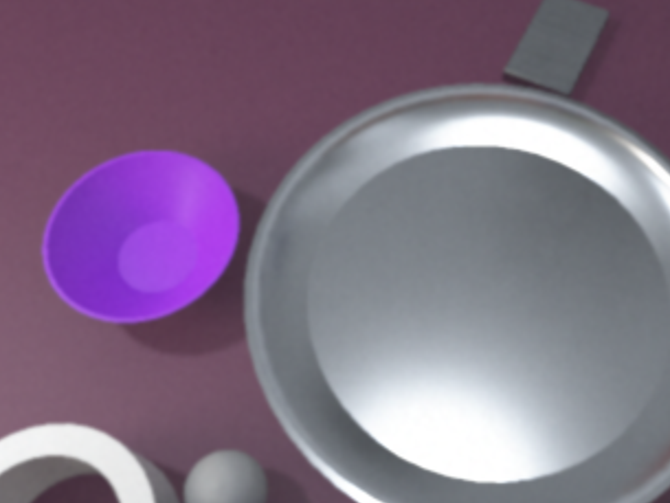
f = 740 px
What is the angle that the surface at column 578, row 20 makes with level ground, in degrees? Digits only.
0
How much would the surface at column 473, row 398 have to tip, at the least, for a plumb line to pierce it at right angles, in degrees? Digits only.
0
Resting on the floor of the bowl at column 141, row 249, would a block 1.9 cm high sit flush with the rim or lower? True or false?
True.
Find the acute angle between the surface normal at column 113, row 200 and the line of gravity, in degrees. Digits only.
47
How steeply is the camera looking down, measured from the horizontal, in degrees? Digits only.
63
